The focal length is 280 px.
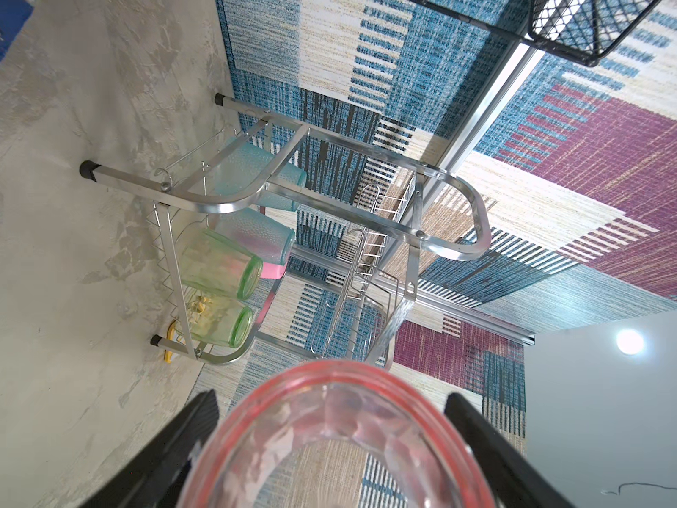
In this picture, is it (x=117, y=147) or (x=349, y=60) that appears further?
(x=349, y=60)

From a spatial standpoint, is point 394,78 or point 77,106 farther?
point 394,78

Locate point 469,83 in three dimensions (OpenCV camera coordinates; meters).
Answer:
(0.179, -0.218, 0.387)

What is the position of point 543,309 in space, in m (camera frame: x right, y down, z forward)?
(0.551, 0.139, 0.786)

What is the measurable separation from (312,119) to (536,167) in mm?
379

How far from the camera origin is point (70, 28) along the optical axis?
20.7 centimetres

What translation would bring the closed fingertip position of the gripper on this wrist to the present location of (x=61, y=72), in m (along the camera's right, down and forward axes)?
(-0.213, -0.182, 0.116)

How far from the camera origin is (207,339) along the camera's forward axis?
425 millimetres

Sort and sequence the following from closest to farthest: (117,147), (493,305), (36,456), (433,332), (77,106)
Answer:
(77,106) < (117,147) < (36,456) < (493,305) < (433,332)

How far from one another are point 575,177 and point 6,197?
66.1cm

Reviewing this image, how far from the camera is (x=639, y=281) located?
58.4 centimetres

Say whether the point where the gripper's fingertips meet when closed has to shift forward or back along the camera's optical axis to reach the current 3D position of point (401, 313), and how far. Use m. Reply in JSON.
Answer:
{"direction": "forward", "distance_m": 0.183}

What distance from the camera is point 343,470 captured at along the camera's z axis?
2.486ft

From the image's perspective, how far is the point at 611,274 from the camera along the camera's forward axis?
0.59 m

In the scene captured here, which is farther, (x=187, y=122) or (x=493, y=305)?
(x=493, y=305)

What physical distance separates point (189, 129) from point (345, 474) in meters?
0.82

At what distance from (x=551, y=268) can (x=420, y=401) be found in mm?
705

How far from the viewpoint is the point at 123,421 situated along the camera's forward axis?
1.536ft

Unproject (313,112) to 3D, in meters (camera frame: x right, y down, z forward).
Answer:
(-0.047, -0.238, 0.502)

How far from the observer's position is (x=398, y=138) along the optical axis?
49.5cm

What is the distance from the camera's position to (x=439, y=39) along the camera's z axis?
355 millimetres

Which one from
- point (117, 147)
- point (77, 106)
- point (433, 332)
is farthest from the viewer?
point (433, 332)

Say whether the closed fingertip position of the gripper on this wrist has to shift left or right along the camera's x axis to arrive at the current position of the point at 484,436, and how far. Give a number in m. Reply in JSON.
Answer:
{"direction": "right", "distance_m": 0.041}

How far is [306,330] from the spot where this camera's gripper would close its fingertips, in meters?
0.82

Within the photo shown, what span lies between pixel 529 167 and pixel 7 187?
61.0 centimetres

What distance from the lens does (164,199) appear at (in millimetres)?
256

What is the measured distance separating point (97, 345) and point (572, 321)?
1037 mm
